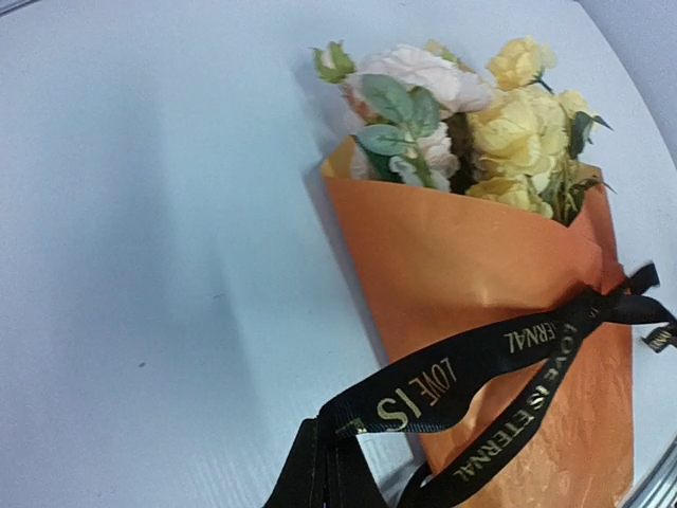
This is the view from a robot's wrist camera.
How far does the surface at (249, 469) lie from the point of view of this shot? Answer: 185 millimeters
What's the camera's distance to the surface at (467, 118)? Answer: 213 millimeters
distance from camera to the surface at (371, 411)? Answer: 88 millimeters
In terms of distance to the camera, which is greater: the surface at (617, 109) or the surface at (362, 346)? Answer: the surface at (617, 109)
